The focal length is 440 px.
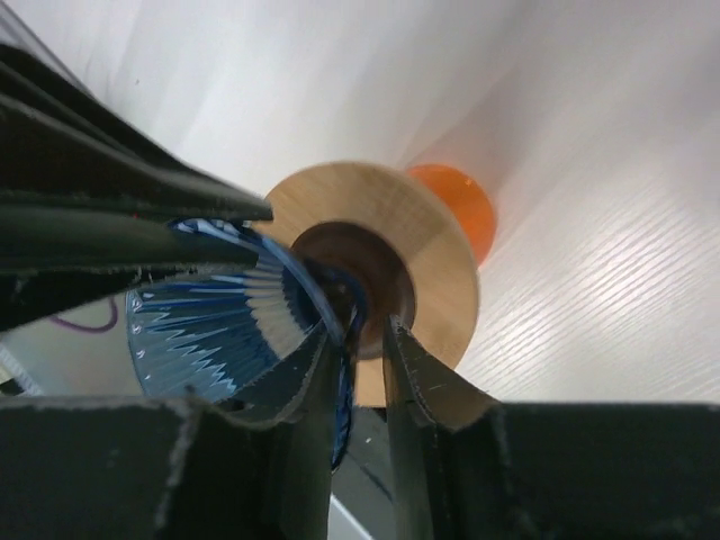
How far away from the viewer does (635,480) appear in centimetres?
3.0

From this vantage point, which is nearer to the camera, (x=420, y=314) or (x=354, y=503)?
(x=420, y=314)

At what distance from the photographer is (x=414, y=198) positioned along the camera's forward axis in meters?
0.180

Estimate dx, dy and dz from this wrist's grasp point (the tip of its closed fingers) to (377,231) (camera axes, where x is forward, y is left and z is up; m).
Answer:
(0.040, -0.006, 0.035)

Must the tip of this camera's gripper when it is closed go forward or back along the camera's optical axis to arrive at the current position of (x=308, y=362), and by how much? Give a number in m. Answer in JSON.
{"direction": "back", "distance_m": 0.051}

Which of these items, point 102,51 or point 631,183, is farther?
point 102,51

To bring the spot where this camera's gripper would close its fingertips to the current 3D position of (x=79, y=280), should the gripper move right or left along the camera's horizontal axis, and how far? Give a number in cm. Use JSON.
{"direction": "left", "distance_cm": 6.4}

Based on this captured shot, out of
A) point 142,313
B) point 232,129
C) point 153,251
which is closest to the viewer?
point 153,251

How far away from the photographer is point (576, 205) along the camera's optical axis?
28.0 cm

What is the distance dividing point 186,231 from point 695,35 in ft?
0.903

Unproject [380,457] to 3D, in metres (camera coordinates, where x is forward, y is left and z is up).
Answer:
(0.412, -0.015, -0.173)

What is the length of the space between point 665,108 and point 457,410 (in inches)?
10.23

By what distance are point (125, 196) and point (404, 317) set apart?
120mm

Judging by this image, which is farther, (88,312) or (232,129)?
(88,312)

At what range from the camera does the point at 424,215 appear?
18.0 centimetres

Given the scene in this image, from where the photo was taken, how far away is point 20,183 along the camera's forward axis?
0.262ft

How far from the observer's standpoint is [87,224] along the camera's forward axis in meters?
0.102

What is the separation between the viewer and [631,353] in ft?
0.957

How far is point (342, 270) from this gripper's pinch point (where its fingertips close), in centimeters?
4.1

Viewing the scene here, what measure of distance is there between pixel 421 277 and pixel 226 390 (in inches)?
3.97

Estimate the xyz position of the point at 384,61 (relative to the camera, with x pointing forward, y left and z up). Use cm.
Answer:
(30.4, -1.3, 14.7)

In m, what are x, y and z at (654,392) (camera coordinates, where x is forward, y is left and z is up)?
(0.293, -0.195, -0.080)

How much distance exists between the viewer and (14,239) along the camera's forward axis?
0.282 ft

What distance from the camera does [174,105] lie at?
0.395 metres

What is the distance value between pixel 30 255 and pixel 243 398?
0.053m

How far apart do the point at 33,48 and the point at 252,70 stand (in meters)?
0.285

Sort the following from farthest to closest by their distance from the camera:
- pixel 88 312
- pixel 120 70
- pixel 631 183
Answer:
pixel 88 312 > pixel 120 70 > pixel 631 183
